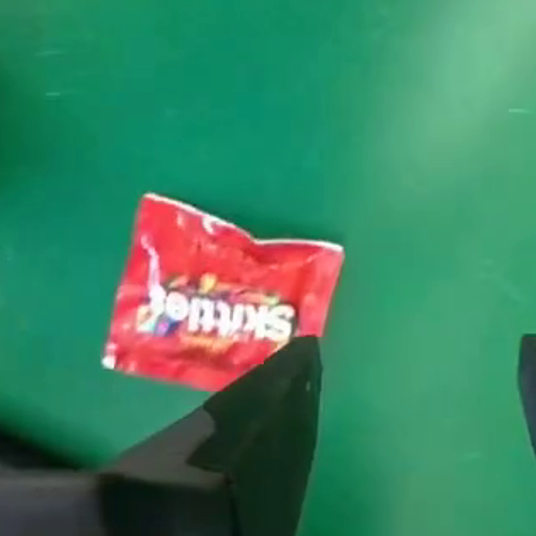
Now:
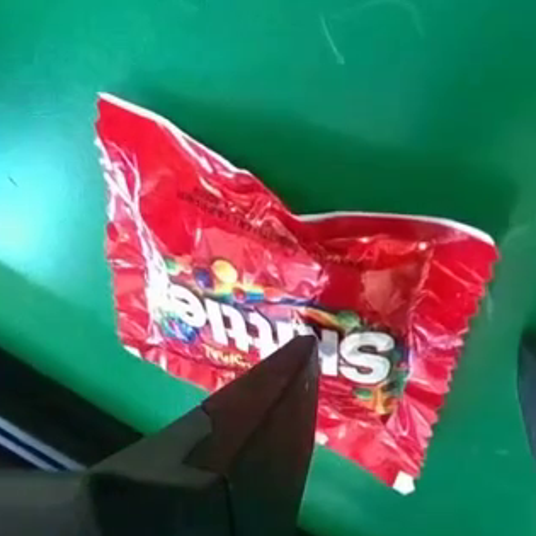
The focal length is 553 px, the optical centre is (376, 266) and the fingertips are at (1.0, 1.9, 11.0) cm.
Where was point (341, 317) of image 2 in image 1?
[270, 298]
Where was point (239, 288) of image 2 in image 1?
[213, 288]
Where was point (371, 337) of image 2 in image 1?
[283, 309]
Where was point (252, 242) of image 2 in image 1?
[228, 260]
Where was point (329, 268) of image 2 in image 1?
[267, 270]
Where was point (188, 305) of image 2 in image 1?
[177, 305]
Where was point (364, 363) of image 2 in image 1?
[279, 326]
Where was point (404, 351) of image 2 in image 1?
[298, 316]
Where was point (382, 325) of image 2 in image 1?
[289, 301]
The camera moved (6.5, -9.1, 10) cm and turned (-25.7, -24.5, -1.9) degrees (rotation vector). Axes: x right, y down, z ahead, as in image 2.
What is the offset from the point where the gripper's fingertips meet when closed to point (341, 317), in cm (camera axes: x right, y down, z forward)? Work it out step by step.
Same point in image 1: (270, 298)
Lens distortion: small
With the camera's turn undone = (270, 298) rotated by (25.7, 24.5, 1.9) degrees = (519, 33)
Disparity in y = 33 - 317 = -284 px
Pixels from centre = 33 - 266 = -233 px
Depth = (focal length * move down - pixels from centre * move ahead) / disparity = (553 * (-9.1) - (-233) * 10) / (-284) = (-5032.3 - (-2330)) / (-284) = -2702.3 / (-284) = 9.5 cm
Right of the camera = (x - centre x) * depth / focal length = (341 - 376) * 9.5 / 553 = -0.6 cm
Down from the camera = (y - centre y) * depth / focal length = (317 - 266) * 9.5 / 553 = 0.9 cm
Offset = (right, down, depth) - fingertips = (-0.6, 0.9, 9.5) - (1.0, 1.9, 11.0) = (-1.6, -1.0, -1.5) cm
Between the fingers? maybe
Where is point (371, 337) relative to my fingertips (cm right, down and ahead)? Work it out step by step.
Same point in image 1: (283, 309)
Lens distortion: small
With the camera's turn undone = (283, 309) rotated by (25.7, 24.5, 1.9) degrees = (533, 46)
Disparity in y = 46 - 337 = -291 px
Pixels from centre = 46 - 266 = -220 px
Depth = (focal length * move down - pixels from centre * move ahead) / disparity = (553 * (-9.1) - (-220) * 10) / (-291) = (-5032.3 - (-2200)) / (-291) = -2832.3 / (-291) = 9.7 cm
Right of the camera = (x - centre x) * depth / focal length = (371 - 376) * 9.7 / 553 = -0.1 cm
Down from the camera = (y - centre y) * depth / focal length = (337 - 266) * 9.7 / 553 = 1.2 cm
Offset = (right, down, depth) - fingertips = (-0.1, 1.2, 9.7) - (1.0, 1.9, 11.0) = (-1.1, -0.7, -1.3) cm
Between the fingers? maybe
